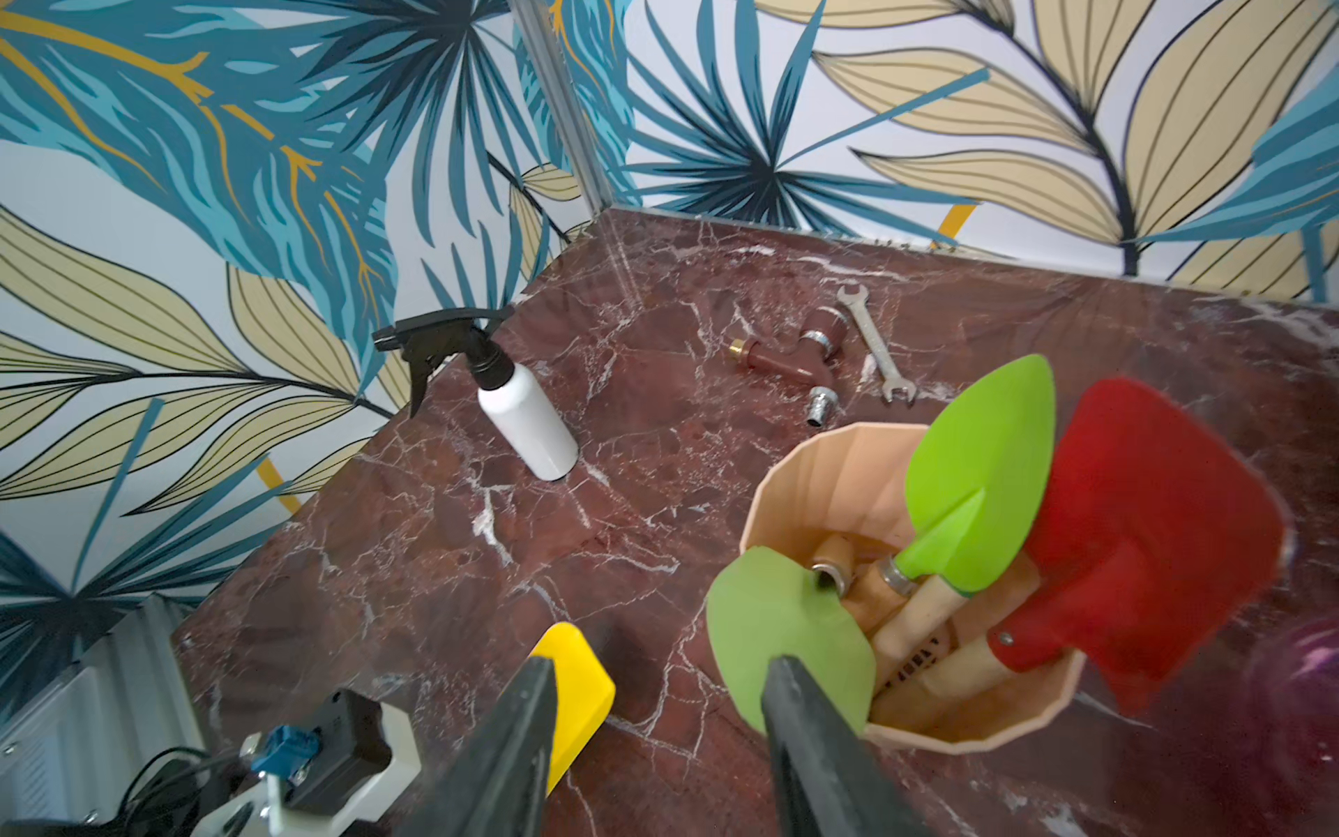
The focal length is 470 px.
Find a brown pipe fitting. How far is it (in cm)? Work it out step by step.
Pixel: (802, 364)
Opposite edges: (783, 377), (838, 310)
Apparent size = sqrt((838 - 783)^2 + (377 - 310)^2) = 87 px
Actual size ≈ 7.4 cm
Depth = focal length * actual size / apparent size = 470 * 7.4 / 87 = 40.0 cm
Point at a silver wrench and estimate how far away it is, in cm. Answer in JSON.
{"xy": [895, 385], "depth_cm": 40.1}
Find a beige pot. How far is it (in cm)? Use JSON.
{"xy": [830, 489], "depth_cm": 28.8}
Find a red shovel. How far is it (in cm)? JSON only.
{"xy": [1160, 538], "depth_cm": 14.0}
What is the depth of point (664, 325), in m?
0.54
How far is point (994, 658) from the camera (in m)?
0.20
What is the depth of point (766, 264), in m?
0.55
